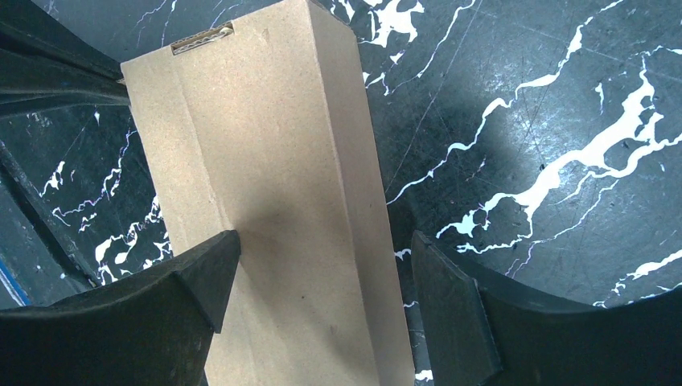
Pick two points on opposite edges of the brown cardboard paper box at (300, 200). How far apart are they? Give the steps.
Real size ≈ 10.1 cm
Endpoints: (166, 225), (381, 186)
Size in the image = √((381 − 166)² + (225 − 186)²) = 219 px
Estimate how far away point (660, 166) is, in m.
0.132
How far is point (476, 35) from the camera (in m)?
0.144
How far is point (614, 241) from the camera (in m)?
0.143
